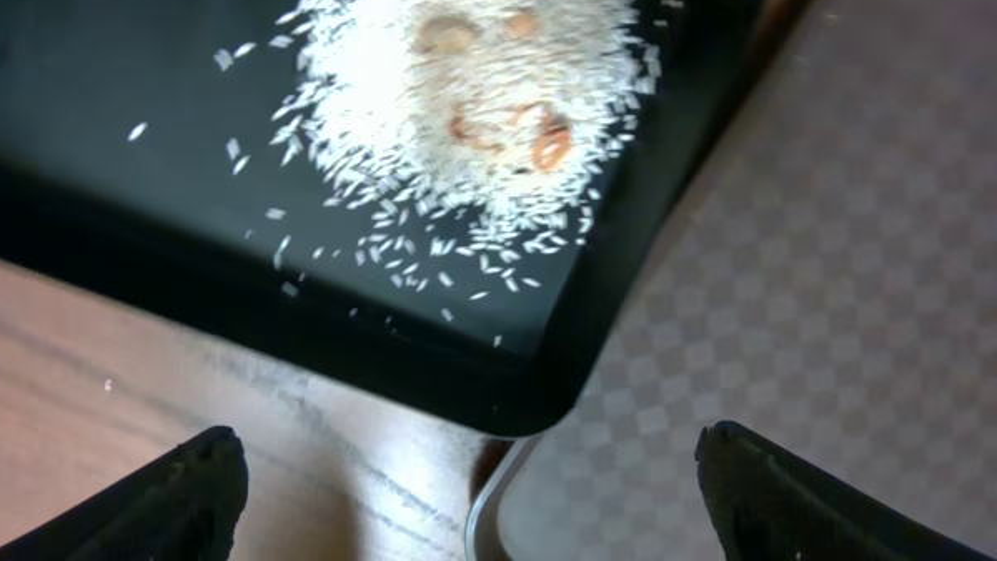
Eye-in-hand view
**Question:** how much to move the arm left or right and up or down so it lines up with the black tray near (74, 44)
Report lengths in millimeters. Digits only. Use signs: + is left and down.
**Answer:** [+143, -58]

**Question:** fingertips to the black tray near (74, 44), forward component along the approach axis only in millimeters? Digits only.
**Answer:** 138

